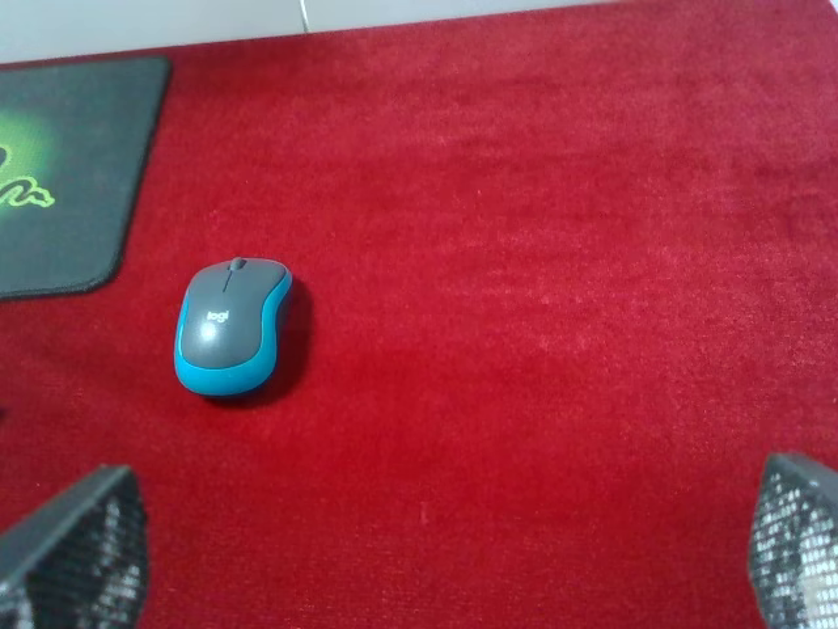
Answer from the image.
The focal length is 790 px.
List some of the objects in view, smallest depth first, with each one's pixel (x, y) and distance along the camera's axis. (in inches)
- blue gray computer mouse: [227, 332]; 16.3 in
- black mouse pad: [75, 138]; 22.9 in

